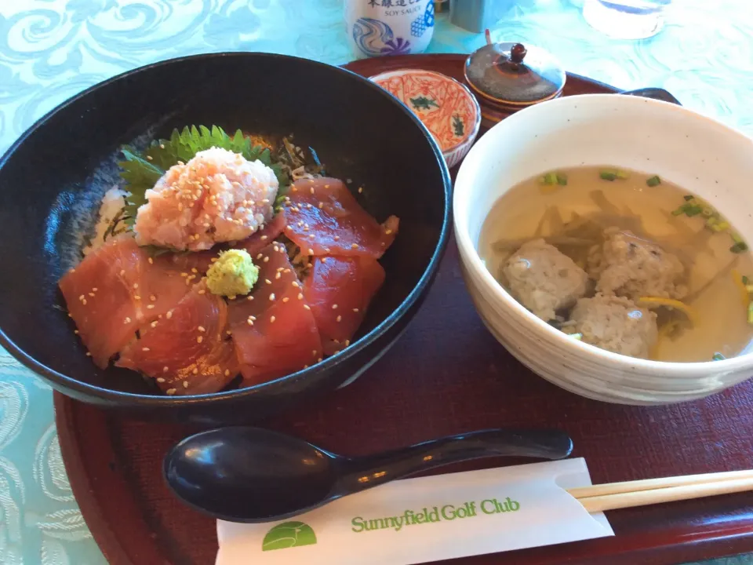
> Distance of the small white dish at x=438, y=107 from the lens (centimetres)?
Somewhere near 41.3 centimetres.
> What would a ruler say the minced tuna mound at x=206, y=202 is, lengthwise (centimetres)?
Maybe 6.7 centimetres.
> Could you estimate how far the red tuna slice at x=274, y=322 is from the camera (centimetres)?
About 29.8 centimetres.
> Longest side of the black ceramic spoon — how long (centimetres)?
14.8 centimetres end to end.
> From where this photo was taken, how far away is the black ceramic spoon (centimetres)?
It's about 26.2 centimetres away.
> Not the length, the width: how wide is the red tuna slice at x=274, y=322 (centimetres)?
Around 3.5 centimetres, I'd say.
